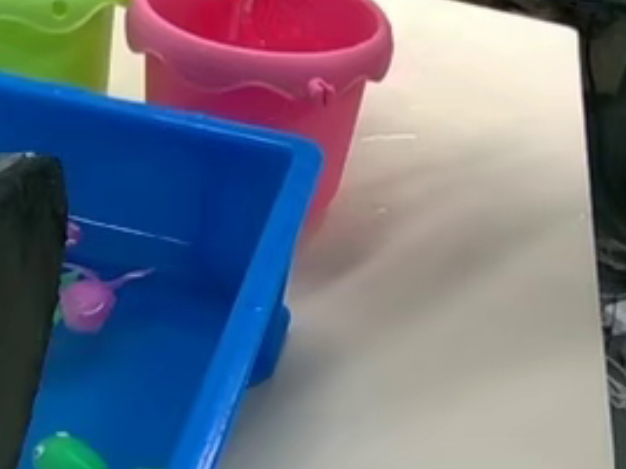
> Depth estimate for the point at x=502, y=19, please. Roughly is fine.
~68cm
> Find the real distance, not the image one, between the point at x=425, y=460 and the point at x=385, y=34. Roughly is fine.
~17cm
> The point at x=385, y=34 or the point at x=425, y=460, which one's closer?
the point at x=425, y=460
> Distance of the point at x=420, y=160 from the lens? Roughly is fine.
~49cm
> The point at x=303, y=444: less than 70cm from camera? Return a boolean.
true
